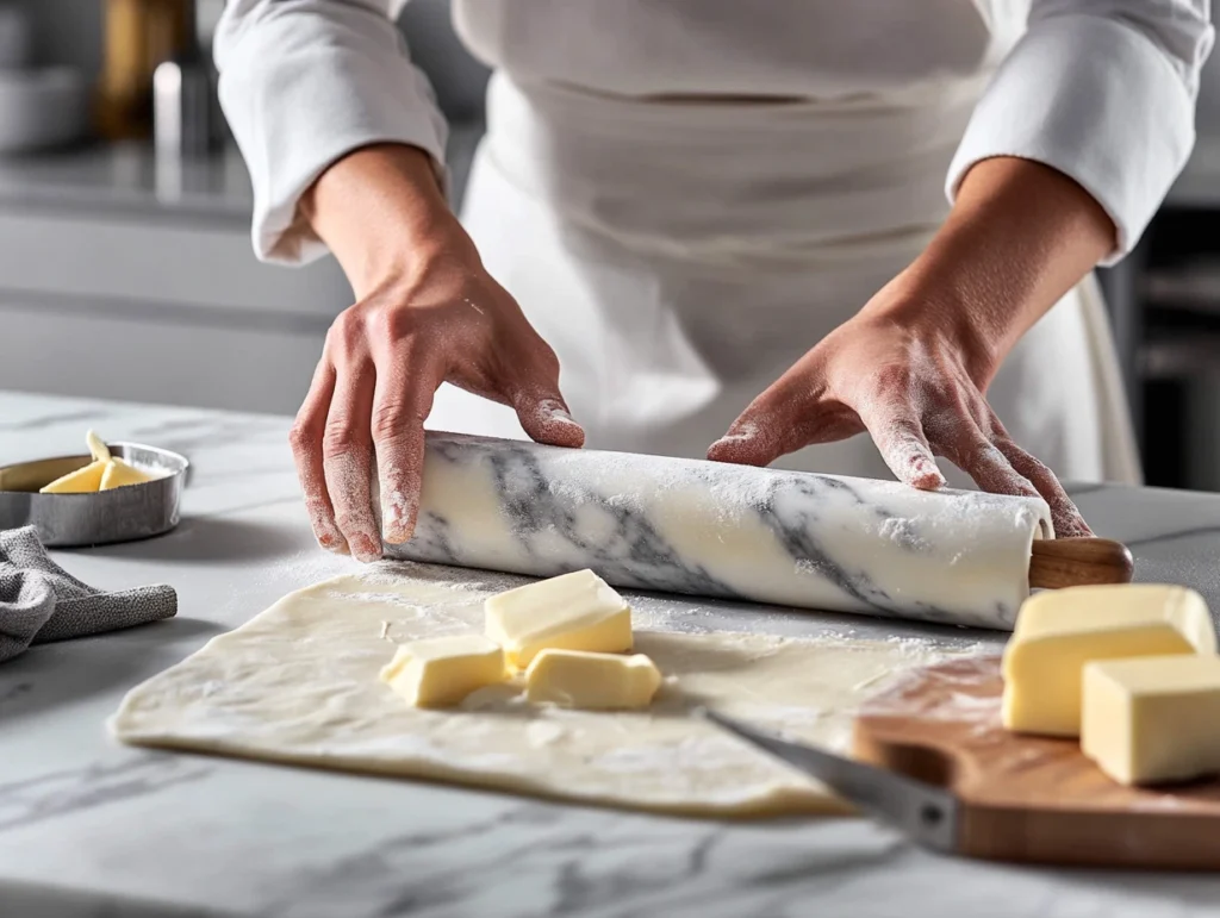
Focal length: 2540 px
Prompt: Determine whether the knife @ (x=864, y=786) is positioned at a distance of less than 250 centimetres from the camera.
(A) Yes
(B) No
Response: (A) Yes

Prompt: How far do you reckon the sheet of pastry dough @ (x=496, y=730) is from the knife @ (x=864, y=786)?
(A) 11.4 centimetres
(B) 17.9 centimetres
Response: (B) 17.9 centimetres

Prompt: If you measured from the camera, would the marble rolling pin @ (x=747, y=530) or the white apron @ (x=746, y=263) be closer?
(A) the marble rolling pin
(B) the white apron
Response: (A) the marble rolling pin

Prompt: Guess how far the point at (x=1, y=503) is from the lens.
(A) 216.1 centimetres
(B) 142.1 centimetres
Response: (B) 142.1 centimetres

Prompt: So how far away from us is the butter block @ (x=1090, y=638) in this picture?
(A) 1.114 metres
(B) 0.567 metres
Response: (A) 1.114 metres

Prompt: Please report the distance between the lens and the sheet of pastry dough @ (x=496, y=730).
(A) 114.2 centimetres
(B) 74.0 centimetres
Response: (A) 114.2 centimetres

